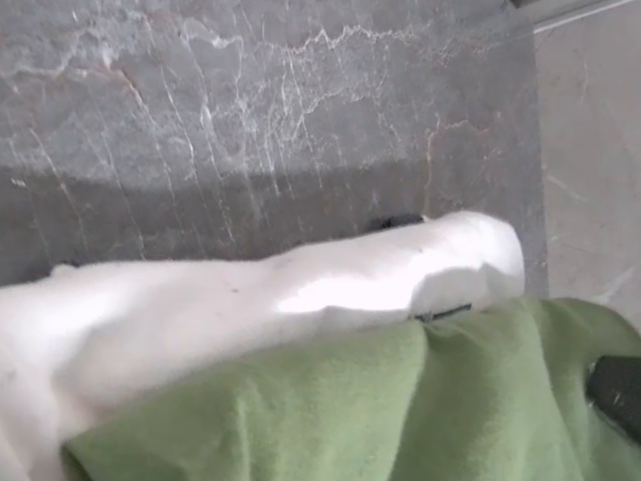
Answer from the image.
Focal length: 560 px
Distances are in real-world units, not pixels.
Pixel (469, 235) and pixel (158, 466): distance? ~166 mm
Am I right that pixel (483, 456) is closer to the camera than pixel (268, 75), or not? yep
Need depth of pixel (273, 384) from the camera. ~99 mm
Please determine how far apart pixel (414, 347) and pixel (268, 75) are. ~94 mm
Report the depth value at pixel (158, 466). ~73 mm
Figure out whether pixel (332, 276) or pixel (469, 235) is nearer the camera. pixel (332, 276)
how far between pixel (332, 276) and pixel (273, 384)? ~56 mm
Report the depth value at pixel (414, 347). ~145 mm
